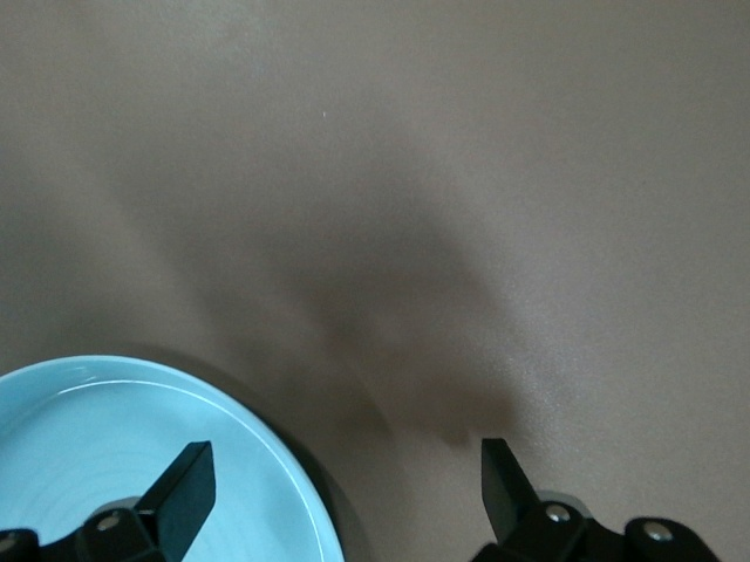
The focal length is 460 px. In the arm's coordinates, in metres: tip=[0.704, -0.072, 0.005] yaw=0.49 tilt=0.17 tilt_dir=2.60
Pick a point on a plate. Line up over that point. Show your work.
Plate: pixel (91, 426)
Going straight down, the gripper lands at: (350, 441)
Offset right in the picture ≈ -0.101 m
Offset up in the picture ≈ 0.005 m
Picture right, in the arm's axes = (cos(yaw), sin(yaw)) = (cos(0.49), sin(0.49)) = (0.882, 0.471)
Picture up, in the arm's axes = (-sin(yaw), cos(yaw)) = (-0.471, 0.882)
Move = offset right * picture right + offset up * picture up = -0.101 * (0.882, 0.471) + 0.005 * (-0.471, 0.882) = (-0.091, -0.043) m
Target = tip + move = (0.704, -0.072) + (-0.091, -0.043) = (0.613, -0.115) m
Length of the move = sqrt((-0.091)^2 + (-0.043)^2) = 0.101 m
Lined up before moving (within 0.02 m)? 0.101 >= 0.02, so no
